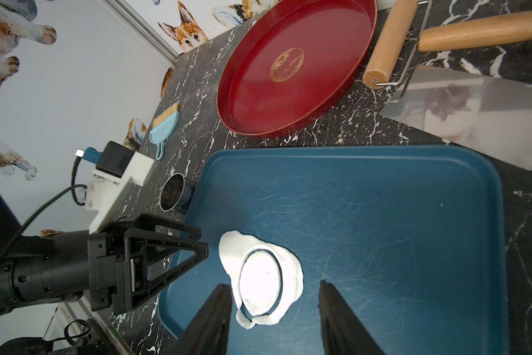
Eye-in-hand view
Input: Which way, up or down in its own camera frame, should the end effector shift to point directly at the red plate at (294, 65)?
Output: up
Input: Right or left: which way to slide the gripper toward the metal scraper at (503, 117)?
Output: right
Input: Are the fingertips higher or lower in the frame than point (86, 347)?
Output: Higher.
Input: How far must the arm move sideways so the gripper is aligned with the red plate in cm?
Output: right: 3.1
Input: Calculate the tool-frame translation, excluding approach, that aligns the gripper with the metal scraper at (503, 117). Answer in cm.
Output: right: 20.5 / up: 5.5
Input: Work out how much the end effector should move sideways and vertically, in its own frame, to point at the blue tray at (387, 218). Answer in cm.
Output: right: 10.8 / down: 3.1
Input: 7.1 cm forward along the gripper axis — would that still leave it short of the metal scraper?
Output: Yes.
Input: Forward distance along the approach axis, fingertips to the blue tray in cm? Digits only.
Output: 9.6
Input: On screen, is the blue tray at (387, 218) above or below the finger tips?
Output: Above.
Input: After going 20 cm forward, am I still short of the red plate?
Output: Yes.
